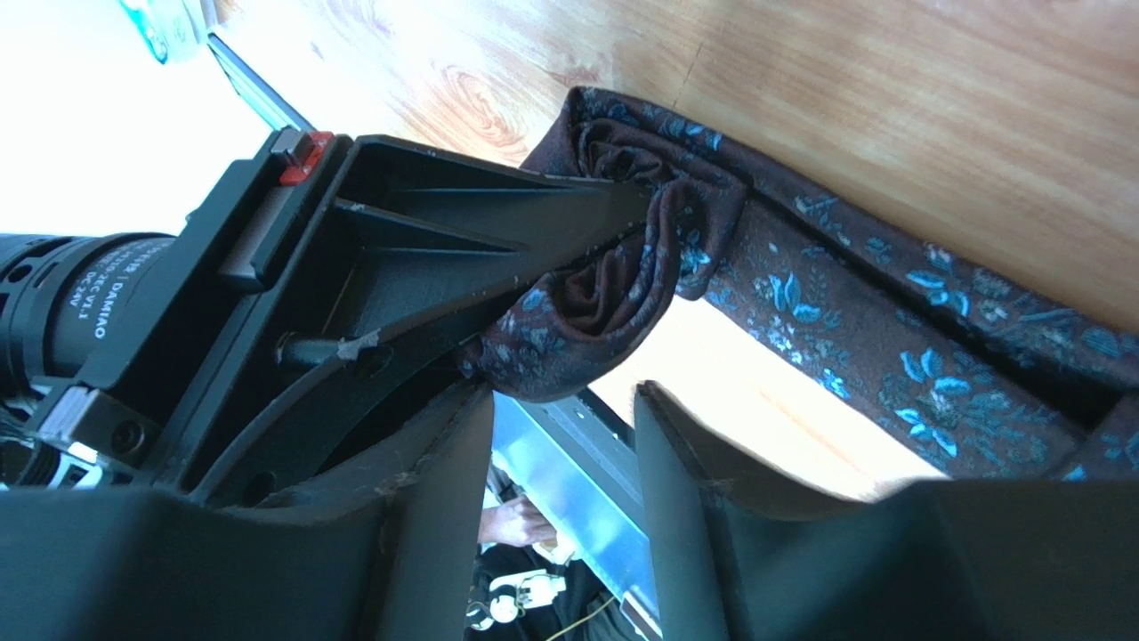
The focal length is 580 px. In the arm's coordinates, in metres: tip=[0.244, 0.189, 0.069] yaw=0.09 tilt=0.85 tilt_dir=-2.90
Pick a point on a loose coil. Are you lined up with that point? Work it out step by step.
Loose coil: pixel (622, 274)
Spot straight below the gripper: (678, 290)
Error right in the image ≈ -0.001 m
Error up in the image ≈ 0.027 m
Image right, in the arm's axes = (cos(yaw), sin(yaw)) = (cos(0.09), sin(0.09)) = (0.996, 0.090)
Image up, in the arm's axes = (-sin(yaw), cos(yaw)) = (-0.090, 0.996)
Move = error right * image right + error up * image up = -0.001 * (0.996, 0.090) + 0.027 * (-0.090, 0.996) = (-0.003, 0.027) m
Goal = tip + move = (0.244, 0.189) + (-0.003, 0.027) = (0.241, 0.216) m
Distance to move = sqrt((-0.003)^2 + 0.027^2) = 0.027 m
Lined up (within 0.02 m)? 0.027 >= 0.02, so no
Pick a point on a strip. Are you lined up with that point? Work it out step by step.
Strip: pixel (869, 314)
Spot straight below the gripper: (678, 290)
Error right in the image ≈ 0.045 m
Error up in the image ≈ 0.030 m (measured parallel to the ground, though from here the point appears below the landing spot)
Image right, in the arm's axes = (cos(yaw), sin(yaw)) = (cos(0.09), sin(0.09)) = (0.996, 0.090)
Image up, in the arm's axes = (-sin(yaw), cos(yaw)) = (-0.090, 0.996)
Move = error right * image right + error up * image up = 0.045 * (0.996, 0.090) + 0.030 * (-0.090, 0.996) = (0.042, 0.034) m
Goal = tip + move = (0.244, 0.189) + (0.042, 0.034) = (0.286, 0.223) m
Distance to move = sqrt(0.042^2 + 0.034^2) = 0.054 m
Lined up (within 0.02 m)? 0.054 >= 0.02, so no
